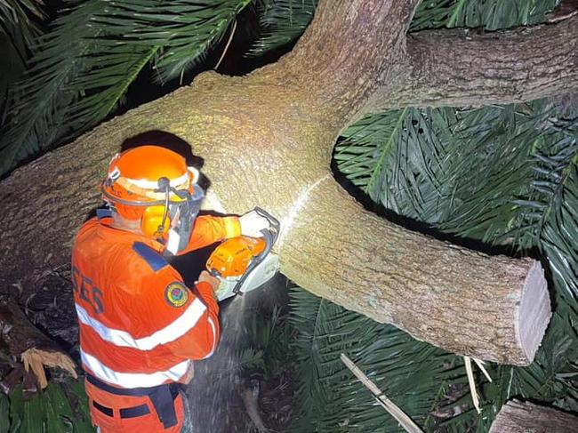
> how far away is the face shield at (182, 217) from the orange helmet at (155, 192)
Approximately 14cm.
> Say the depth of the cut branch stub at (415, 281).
Approximately 352cm.
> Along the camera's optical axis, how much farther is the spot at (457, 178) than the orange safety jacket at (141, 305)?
Approximately 185cm.
